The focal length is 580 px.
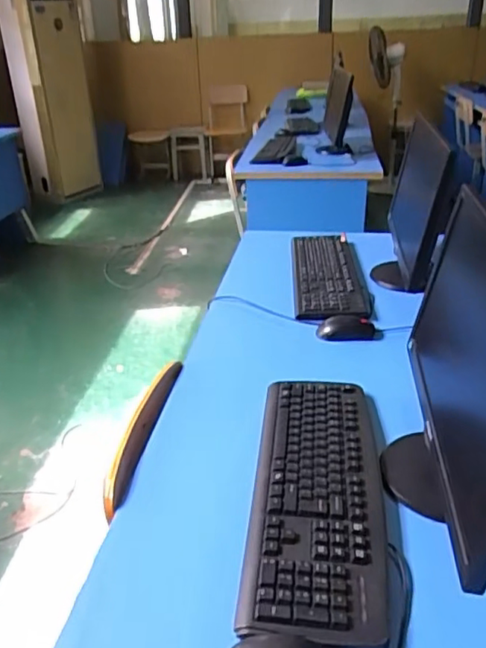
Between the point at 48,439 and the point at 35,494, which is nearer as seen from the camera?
the point at 35,494

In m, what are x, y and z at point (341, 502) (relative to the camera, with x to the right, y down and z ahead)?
(0.124, 0.225, 0.730)

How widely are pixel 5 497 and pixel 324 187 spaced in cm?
173.5

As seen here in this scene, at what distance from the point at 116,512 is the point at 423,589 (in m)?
0.391

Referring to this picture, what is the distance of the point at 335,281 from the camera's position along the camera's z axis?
133.9cm

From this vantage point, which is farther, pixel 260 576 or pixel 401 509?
pixel 401 509

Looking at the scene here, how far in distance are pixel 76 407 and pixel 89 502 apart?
608 millimetres

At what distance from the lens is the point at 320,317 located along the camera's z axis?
1209 mm

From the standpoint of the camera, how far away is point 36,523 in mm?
1792

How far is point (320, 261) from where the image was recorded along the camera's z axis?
1.472 meters

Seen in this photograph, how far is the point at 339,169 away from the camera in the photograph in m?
2.492

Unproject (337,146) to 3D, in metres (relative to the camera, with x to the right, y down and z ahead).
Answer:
(0.460, -0.867, 2.806)

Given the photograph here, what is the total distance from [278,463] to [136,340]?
81.89 inches

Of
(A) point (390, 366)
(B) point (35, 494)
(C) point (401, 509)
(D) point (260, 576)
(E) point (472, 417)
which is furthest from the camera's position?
(B) point (35, 494)

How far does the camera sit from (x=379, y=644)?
58.0 centimetres

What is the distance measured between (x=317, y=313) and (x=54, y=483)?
1215mm

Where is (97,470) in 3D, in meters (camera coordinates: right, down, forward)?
(-0.505, 0.507, 1.990)

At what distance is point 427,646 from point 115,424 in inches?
67.45

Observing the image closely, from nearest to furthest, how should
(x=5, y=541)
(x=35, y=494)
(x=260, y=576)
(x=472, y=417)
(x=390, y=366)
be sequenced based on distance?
(x=260, y=576), (x=472, y=417), (x=390, y=366), (x=5, y=541), (x=35, y=494)

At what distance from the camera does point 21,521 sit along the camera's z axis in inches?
70.98

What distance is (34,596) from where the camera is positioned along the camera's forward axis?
1.588 metres

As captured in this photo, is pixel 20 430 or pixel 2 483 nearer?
pixel 2 483

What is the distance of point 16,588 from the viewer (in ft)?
5.228
